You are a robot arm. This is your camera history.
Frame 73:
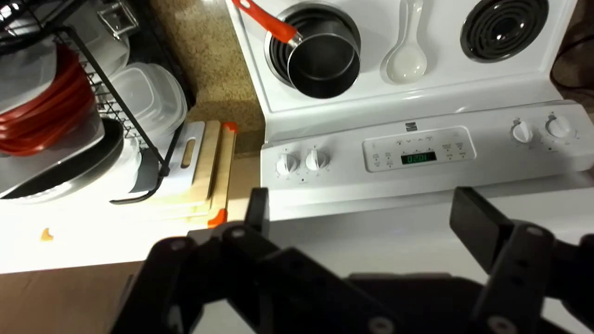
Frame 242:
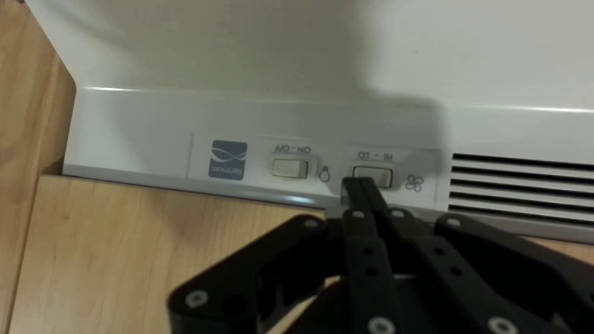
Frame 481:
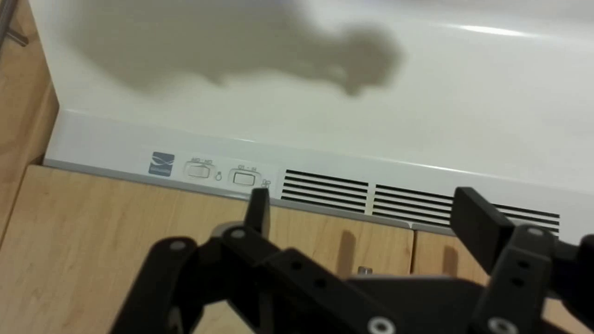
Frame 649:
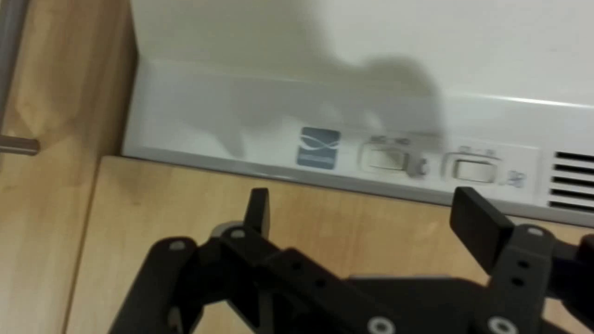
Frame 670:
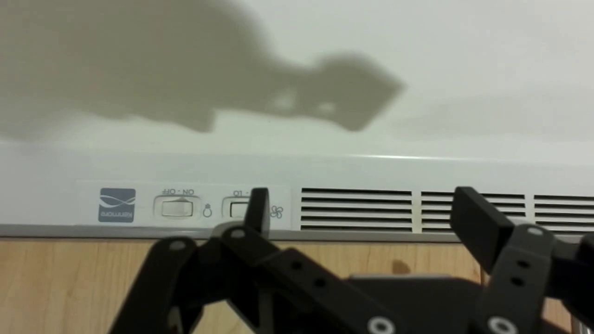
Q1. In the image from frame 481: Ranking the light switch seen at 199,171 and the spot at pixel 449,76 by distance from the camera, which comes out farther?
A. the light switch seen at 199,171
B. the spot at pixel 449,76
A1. A

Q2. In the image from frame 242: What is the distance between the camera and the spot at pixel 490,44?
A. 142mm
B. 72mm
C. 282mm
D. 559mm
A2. A

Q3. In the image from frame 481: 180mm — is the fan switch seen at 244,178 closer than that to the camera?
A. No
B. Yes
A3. A

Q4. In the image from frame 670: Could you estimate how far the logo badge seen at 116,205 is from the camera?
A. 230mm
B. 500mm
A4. A

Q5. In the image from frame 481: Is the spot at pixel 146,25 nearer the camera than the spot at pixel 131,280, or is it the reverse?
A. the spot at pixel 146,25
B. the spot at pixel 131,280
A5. A

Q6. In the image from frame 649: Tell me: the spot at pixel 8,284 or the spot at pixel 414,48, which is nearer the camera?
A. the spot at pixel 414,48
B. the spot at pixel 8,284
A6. A

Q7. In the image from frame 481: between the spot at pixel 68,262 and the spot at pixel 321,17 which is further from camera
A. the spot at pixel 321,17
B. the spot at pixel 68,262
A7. B

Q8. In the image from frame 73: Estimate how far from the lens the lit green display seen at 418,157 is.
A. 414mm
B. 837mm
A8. B

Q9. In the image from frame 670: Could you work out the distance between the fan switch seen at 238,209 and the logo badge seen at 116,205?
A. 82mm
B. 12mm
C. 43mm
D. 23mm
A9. A

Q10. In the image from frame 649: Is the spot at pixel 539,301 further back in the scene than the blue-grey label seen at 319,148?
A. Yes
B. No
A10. B

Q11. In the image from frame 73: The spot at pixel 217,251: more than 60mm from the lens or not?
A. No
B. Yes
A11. B

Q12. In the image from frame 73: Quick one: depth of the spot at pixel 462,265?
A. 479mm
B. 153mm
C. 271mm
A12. C

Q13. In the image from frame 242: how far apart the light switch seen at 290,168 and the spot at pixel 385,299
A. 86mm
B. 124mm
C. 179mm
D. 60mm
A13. B

